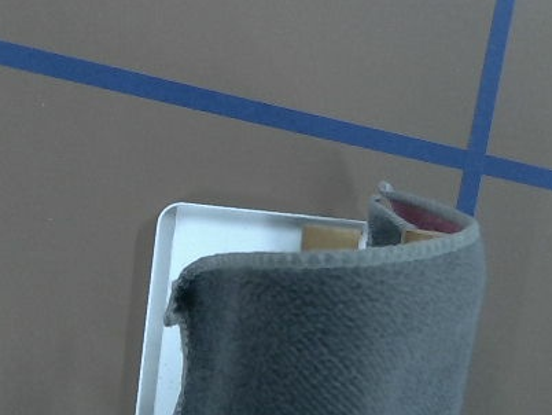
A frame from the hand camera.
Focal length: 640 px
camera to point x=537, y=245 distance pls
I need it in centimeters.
About 32.1 centimeters from the camera.
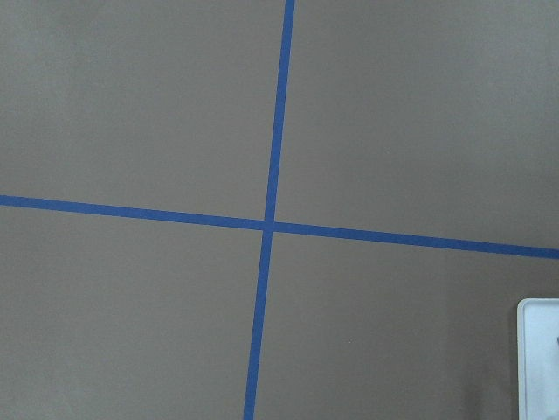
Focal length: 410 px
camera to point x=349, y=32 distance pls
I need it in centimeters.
About 42.2 centimeters from the camera.
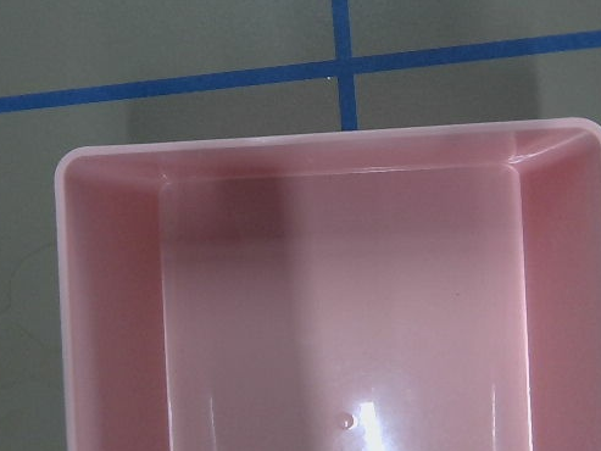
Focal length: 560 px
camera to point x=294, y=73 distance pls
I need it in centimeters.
About 35.0 centimeters from the camera.
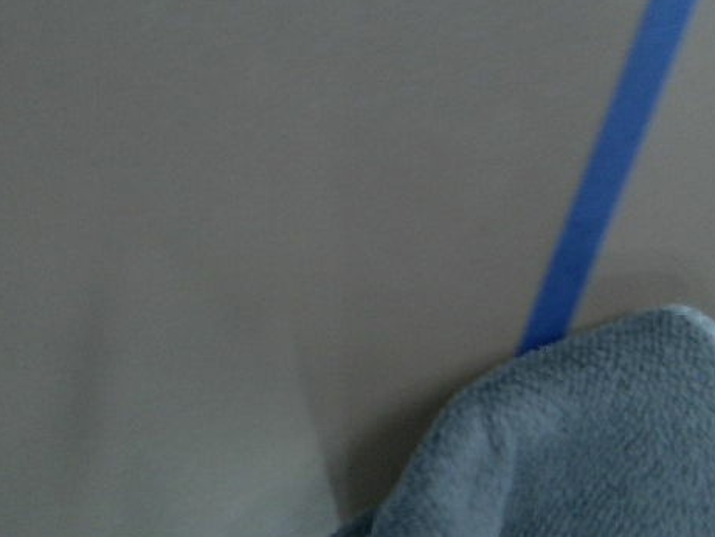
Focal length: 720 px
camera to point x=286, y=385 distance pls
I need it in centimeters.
About 16.1 centimeters from the camera.
